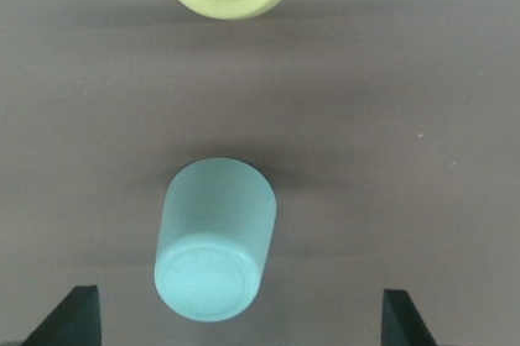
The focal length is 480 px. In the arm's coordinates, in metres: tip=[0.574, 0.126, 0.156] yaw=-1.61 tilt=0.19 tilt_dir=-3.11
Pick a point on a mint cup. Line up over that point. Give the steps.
Mint cup: pixel (221, 205)
Spot straight below the gripper: (255, 144)
Gap right in the picture ≈ -0.019 m
Gap up in the picture ≈ -0.018 m
Picture right, in the arm's axes = (cos(yaw), sin(yaw)) = (cos(-1.61), sin(-1.61)) = (-0.039, -0.999)
Picture up, in the arm's axes = (-sin(yaw), cos(yaw)) = (0.999, -0.039)
Move = gap right * picture right + gap up * picture up = -0.019 * (-0.039, -0.999) + (-0.018) * (0.999, -0.039) = (-0.017, 0.020) m
Goal = tip + move = (0.574, 0.126) + (-0.017, 0.020) = (0.557, 0.146) m
Length of the move = sqrt((-0.017)^2 + 0.020^2) = 0.026 m
Already lined up (within 0.02 m)? 0.026 >= 0.02, so no
